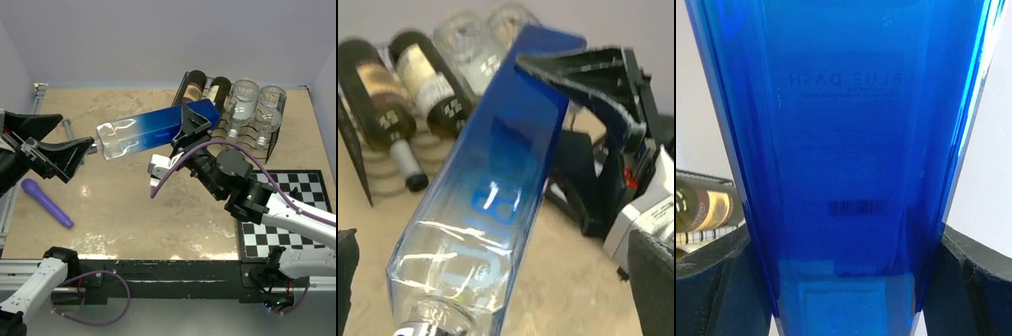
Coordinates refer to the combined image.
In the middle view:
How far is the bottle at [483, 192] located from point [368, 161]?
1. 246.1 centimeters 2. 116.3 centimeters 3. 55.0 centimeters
3

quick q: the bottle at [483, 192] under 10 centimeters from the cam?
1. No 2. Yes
1

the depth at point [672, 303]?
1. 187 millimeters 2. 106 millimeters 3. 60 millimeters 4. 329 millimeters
2

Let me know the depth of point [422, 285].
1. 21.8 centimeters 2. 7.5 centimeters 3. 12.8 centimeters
1

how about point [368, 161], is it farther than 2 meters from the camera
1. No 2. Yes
1

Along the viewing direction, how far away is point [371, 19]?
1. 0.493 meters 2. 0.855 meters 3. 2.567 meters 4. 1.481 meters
2

